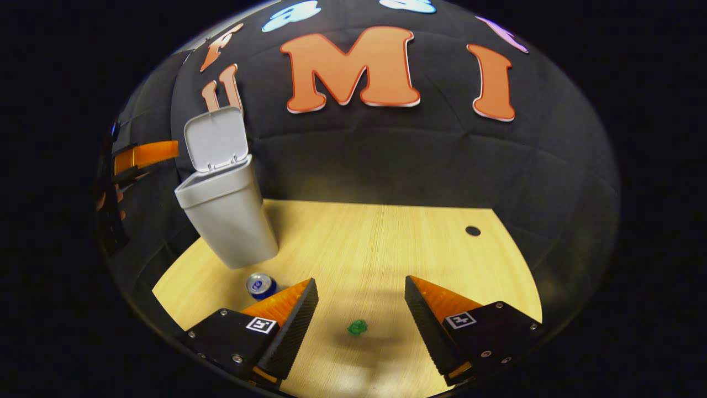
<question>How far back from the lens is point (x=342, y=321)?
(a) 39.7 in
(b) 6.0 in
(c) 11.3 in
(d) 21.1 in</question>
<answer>(c) 11.3 in</answer>
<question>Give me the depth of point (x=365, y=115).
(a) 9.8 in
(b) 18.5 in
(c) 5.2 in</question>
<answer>(b) 18.5 in</answer>
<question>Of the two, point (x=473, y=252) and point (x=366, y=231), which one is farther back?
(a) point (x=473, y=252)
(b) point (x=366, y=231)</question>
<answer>(b) point (x=366, y=231)</answer>
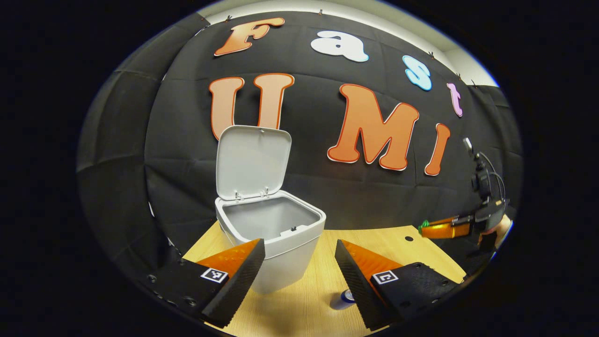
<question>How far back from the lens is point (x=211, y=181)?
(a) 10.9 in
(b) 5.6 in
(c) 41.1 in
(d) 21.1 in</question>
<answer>(d) 21.1 in</answer>
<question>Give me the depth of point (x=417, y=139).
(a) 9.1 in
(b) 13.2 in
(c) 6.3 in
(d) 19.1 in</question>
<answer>(d) 19.1 in</answer>
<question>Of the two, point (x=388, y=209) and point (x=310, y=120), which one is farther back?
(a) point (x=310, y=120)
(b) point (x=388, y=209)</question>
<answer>(b) point (x=388, y=209)</answer>
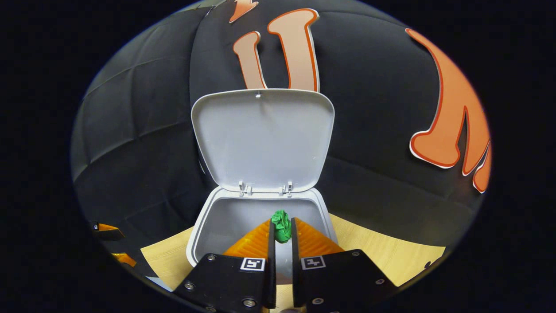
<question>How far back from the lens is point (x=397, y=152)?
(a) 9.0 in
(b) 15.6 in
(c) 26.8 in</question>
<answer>(a) 9.0 in</answer>
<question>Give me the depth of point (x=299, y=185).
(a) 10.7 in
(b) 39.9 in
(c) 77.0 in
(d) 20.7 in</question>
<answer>(a) 10.7 in</answer>
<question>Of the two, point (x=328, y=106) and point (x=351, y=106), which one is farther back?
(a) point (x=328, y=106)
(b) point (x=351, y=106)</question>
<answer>(b) point (x=351, y=106)</answer>
